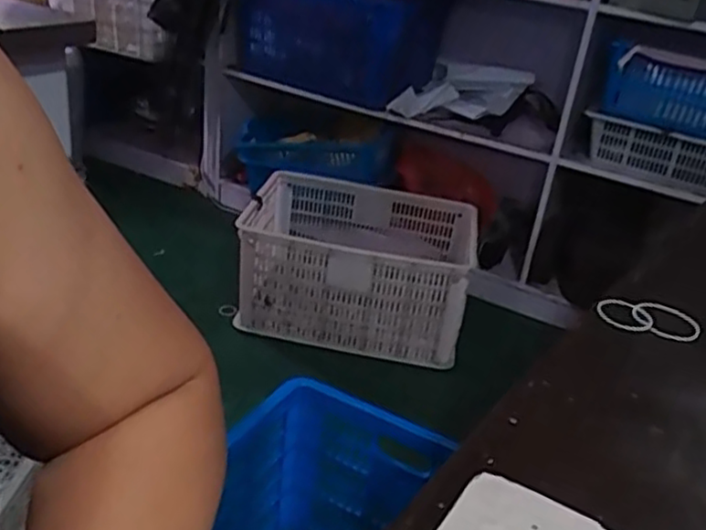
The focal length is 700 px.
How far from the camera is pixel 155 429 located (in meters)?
0.316

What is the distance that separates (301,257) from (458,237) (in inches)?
18.32

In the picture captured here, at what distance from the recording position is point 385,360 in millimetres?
1718

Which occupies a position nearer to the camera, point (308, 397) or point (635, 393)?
point (635, 393)

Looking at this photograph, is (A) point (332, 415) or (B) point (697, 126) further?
(B) point (697, 126)

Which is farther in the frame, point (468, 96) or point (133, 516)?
point (468, 96)

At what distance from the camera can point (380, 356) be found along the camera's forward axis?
1.724m

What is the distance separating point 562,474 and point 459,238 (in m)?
1.463

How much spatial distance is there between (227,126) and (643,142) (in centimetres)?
121.9

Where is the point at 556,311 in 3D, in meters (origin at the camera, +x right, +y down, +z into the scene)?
(0.532, 0.121, 1.832)

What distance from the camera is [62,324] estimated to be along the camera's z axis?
26.2 cm

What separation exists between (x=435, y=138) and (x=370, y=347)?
1.911ft

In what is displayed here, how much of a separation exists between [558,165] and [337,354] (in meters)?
0.704

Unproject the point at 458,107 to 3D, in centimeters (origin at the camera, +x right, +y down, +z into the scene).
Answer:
(28.3, -42.0, 187.3)

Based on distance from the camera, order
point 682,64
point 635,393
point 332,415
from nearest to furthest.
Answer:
point 635,393 < point 332,415 < point 682,64

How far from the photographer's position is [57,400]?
27.7 cm

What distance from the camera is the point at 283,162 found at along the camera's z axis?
2.050 meters

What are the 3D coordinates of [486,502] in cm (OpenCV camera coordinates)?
(7.6, 13.6, 40.1)

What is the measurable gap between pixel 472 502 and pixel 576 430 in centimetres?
11.3

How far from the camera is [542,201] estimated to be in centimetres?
190.4

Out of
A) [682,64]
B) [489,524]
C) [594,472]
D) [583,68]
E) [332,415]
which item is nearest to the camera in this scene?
[489,524]

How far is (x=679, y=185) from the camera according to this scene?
4.925ft

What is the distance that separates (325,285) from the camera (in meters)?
1.646
